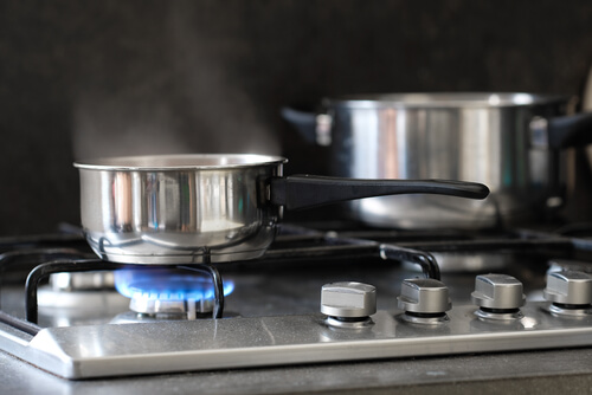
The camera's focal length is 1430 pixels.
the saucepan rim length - 181 mm.
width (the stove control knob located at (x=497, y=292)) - 36 mm.
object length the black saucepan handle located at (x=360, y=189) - 159 mm.
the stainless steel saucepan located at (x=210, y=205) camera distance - 1049 mm.
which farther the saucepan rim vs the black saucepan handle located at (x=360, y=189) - The saucepan rim.
